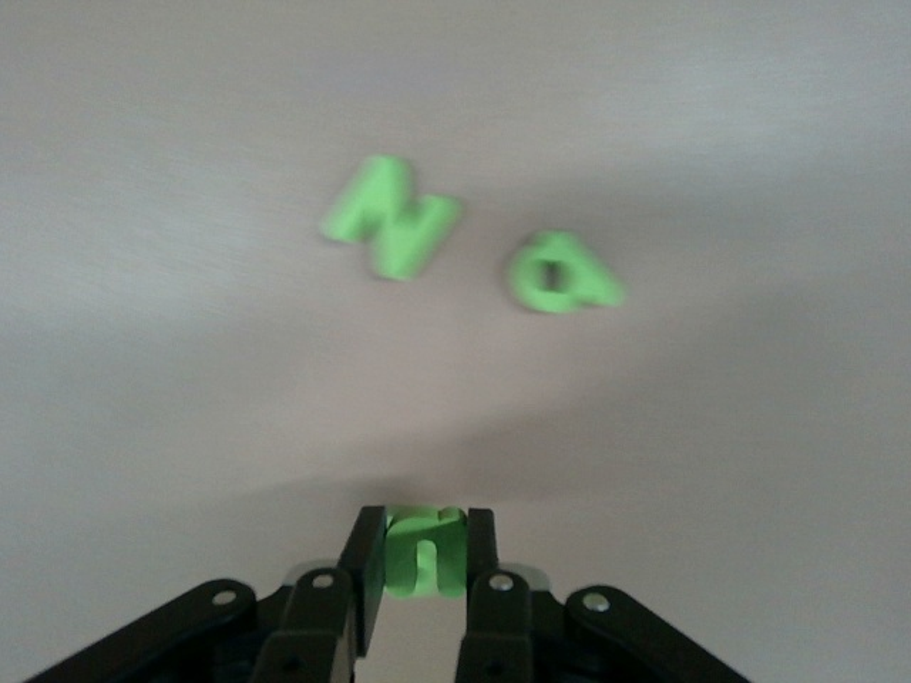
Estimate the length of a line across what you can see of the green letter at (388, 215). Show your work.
Real size: about 3.4 cm
Endpoints: (349, 186), (435, 249)
Apparent size = sqrt((435 - 349)^2 + (249 - 186)^2) = 107 px
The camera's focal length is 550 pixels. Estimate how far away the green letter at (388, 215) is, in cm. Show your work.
Depth = focal length * real size / apparent size = 550 * 3.4 / 107 = 17.5 cm
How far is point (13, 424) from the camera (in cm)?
18.7
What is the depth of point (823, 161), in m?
0.182
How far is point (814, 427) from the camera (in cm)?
20.1
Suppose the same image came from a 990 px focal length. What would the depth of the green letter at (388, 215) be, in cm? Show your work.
Depth = focal length * real size / apparent size = 990 * 3.4 / 107 = 31.5 cm
